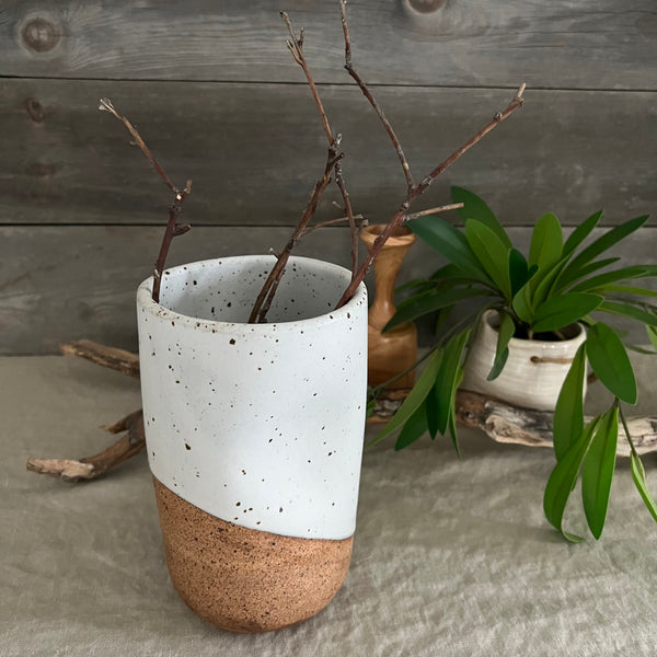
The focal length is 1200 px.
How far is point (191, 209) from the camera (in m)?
0.900
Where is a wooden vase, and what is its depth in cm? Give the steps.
Location: (382, 310)
Edge pixels: (380, 225), (391, 389)
Size in the image = sqrt((391 - 380)^2 + (389 - 225)^2) = 164 px
Physical size ≈ 11.8 cm
Distance = focal length * physical size / size in the image = 1200 * 11.8 / 164 = 86.3 cm
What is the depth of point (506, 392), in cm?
79.2
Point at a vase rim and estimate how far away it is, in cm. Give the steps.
Location: (255, 327)
Edge pixels: (137, 301), (365, 295)
Size in the image = sqrt((365 - 137)^2 + (301 - 295)^2) = 228 px
Physical size ≈ 11.0 cm
Distance = focal length * physical size / size in the image = 1200 * 11.0 / 228 = 57.9 cm
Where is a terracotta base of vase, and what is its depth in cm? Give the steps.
Location: (245, 569)
Edge pixels: (164, 543), (333, 596)
Size in the image = sqrt((333 - 164)^2 + (596 - 543)^2) = 177 px
Physical size ≈ 9.1 cm
Distance = focal length * physical size / size in the image = 1200 * 9.1 / 177 = 61.7 cm
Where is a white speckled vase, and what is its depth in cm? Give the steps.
Location: (255, 434)
Edge pixels: (249, 256), (262, 631)
Size in the image = sqrt((262 - 249)^2 + (631 - 256)^2) = 375 px
Physical size ≈ 18.6 cm
Distance = focal length * physical size / size in the image = 1200 * 18.6 / 375 = 59.5 cm
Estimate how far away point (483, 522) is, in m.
0.732
